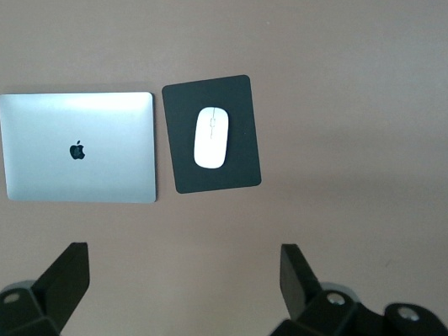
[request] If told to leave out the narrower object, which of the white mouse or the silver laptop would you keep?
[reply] the silver laptop
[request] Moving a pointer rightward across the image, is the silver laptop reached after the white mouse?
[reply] no
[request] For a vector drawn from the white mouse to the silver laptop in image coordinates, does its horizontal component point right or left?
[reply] left
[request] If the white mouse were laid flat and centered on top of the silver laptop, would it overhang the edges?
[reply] no
